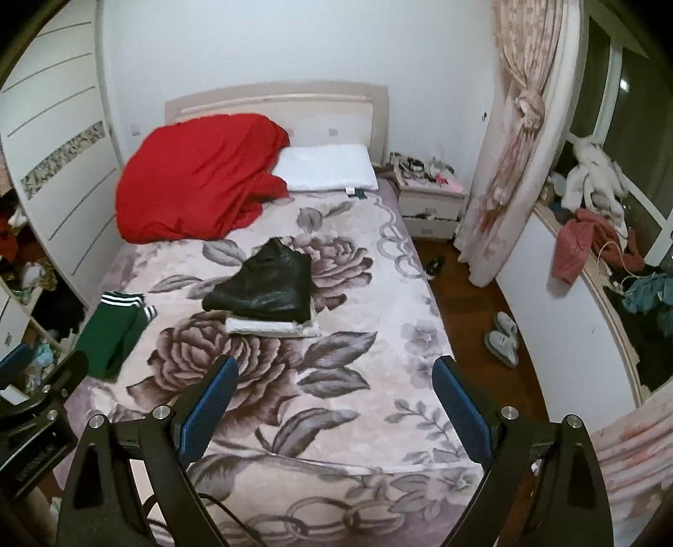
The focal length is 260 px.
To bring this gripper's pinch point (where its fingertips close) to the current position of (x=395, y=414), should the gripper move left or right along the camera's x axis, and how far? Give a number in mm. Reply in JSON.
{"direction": "right", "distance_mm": 164}

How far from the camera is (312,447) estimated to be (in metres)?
0.55

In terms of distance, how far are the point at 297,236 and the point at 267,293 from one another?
1.328 feet

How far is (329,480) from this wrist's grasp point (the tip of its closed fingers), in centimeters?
58.5

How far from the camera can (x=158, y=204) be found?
3.054 ft

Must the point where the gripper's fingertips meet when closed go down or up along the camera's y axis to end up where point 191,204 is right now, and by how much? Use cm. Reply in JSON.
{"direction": "up", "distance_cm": 35.8}

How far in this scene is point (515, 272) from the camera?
128.3cm

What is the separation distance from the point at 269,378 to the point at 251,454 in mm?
225

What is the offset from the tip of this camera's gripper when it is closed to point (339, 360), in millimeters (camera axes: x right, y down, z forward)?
(14, 195, 592)

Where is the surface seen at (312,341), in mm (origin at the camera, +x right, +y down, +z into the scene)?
(-65, 183, 753)

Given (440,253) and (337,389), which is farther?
(440,253)

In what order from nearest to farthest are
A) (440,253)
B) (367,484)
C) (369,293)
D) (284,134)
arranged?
(367,484) → (369,293) → (284,134) → (440,253)

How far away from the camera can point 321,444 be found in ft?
1.83

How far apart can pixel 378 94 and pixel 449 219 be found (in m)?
0.90

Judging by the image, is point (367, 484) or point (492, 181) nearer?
point (367, 484)

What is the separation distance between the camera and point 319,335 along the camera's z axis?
766 mm

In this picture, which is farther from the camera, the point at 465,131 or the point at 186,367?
the point at 465,131

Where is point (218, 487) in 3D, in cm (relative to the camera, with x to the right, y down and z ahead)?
(-29.2, 52.2, 44.3)

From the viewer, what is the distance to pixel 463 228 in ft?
5.04

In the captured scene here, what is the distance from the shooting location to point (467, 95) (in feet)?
3.77

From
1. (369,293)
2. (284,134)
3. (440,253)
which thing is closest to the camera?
(369,293)

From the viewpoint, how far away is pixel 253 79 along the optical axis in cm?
106.4

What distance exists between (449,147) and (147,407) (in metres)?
2.05

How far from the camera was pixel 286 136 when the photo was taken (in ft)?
4.11

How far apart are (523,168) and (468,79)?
693 mm

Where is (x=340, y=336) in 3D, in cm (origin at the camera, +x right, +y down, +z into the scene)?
(1.8, 17.0, 77.3)

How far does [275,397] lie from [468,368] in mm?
1035
